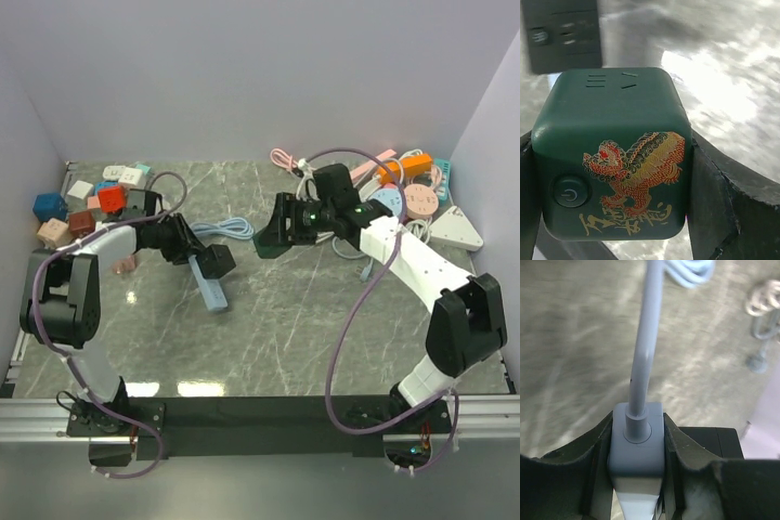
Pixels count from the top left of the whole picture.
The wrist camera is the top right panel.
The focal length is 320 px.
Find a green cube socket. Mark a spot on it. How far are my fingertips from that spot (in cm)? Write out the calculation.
Where the fingertips would meet: pixel (614, 132), depth ≈ 14.9 cm
Green cube socket: pixel (610, 144), depth ≈ 10.7 cm
Ahead = object depth − fingertip depth = 10.7 − 14.9 = -4.2 cm
Right of the fingertips ≈ 0.0 cm
Down from the fingertips ≈ -0.1 cm
Distance = √(ahead² + right² + down²) = √((-4.2)² + 0.0² + (-0.1)²) = 4.2 cm
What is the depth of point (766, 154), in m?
0.283
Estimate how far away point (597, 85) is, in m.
0.136
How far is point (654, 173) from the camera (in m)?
0.109
